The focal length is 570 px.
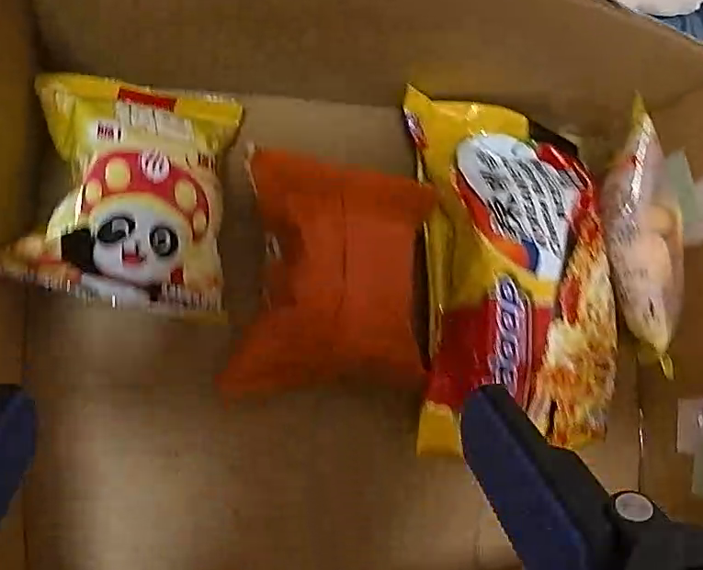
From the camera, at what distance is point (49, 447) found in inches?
7.36

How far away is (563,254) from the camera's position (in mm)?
239

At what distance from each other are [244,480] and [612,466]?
7.91 inches

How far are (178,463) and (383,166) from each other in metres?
0.155

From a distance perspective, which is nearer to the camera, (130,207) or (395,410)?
(130,207)

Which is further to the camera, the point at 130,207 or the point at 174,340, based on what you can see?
the point at 174,340

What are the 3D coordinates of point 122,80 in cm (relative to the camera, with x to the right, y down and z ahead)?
(-9.3, -8.5, 20.9)

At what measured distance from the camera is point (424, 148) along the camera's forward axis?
0.791 ft

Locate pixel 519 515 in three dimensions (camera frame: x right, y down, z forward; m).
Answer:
(0.031, 0.041, 0.092)

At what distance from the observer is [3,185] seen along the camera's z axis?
0.517 feet

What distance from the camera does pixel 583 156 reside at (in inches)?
11.76

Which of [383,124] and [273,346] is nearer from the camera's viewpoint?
[273,346]

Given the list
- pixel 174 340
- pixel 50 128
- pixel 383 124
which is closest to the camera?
pixel 50 128

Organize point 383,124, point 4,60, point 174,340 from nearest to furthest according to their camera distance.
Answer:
point 4,60 → point 174,340 → point 383,124

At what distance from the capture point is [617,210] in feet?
0.801

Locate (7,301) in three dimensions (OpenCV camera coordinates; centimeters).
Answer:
(-11.7, 0.8, 16.8)

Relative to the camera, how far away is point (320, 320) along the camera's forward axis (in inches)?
7.84

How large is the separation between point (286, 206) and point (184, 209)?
0.036 m

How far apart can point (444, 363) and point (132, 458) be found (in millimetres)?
129

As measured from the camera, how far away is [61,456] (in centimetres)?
18.8

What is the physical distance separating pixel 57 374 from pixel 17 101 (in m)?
0.103

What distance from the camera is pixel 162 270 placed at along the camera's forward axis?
18.8 cm

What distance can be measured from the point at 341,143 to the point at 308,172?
0.047 m
